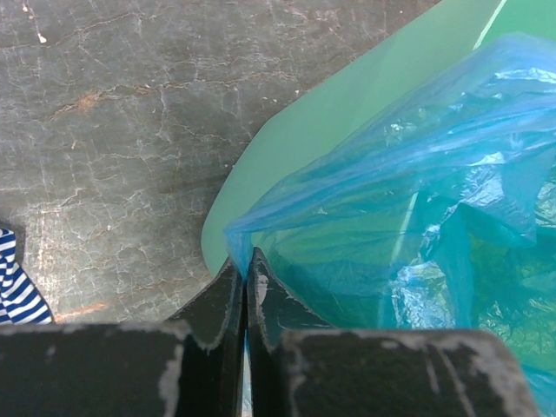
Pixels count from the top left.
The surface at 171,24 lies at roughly 12.7 inches from the camera.
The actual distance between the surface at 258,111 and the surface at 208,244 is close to 5.3 inches.
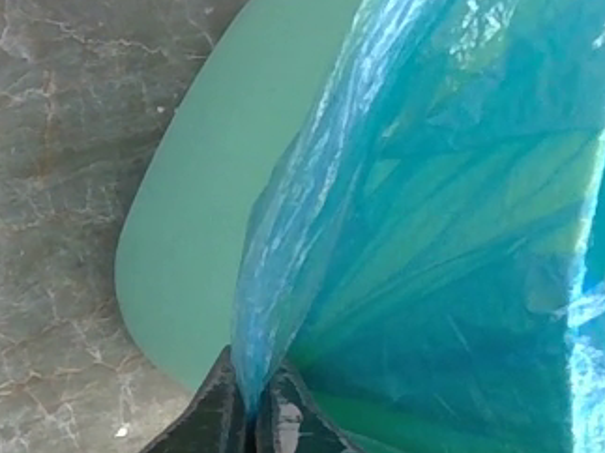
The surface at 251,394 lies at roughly 4.6 inches from the camera.
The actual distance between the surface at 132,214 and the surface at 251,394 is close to 7.8 inches.
